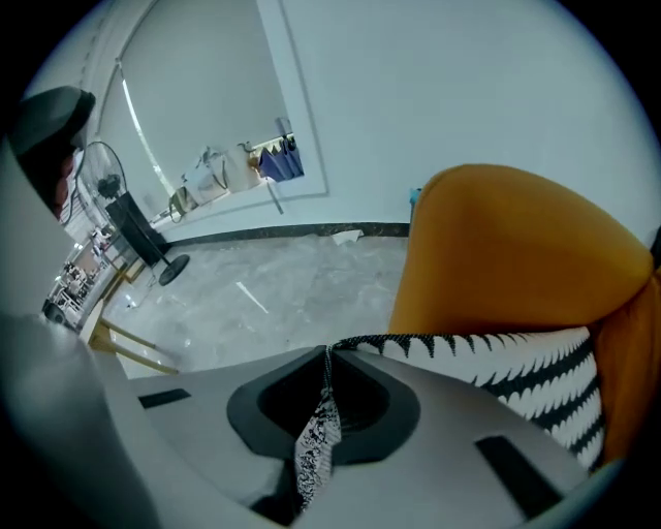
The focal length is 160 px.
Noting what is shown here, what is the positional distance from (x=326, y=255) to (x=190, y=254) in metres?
1.584

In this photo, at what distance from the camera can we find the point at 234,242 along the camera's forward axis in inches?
50.51

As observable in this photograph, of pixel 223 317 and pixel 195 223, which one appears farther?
pixel 195 223

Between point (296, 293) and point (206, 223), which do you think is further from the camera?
point (206, 223)

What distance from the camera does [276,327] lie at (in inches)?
24.58

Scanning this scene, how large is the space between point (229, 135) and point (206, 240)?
109.8 cm

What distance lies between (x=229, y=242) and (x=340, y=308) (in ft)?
4.170

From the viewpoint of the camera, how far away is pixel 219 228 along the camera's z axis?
1251mm

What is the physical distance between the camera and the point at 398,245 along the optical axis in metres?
0.838

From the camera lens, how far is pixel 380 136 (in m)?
0.574

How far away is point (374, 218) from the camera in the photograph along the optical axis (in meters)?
0.881

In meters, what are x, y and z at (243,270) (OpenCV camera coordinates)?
(-0.590, 0.036, 0.961)

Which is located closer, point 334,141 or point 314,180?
point 334,141

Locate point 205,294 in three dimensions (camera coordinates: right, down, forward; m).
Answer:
(-0.838, 0.200, 0.859)

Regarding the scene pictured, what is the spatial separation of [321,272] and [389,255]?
1.215 ft

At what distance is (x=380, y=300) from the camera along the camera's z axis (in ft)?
2.045

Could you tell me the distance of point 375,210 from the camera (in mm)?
846
